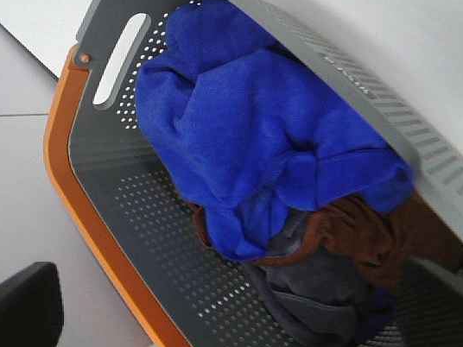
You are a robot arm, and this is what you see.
| gripper centering move for the grey perforated basket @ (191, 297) | 35 millimetres to the left; 194 millimetres down |
| gripper lateral delta to the royal-blue towel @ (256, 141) | 32 millimetres to the right |
| tool tip to the grey perforated basket along axis | 262 millimetres |
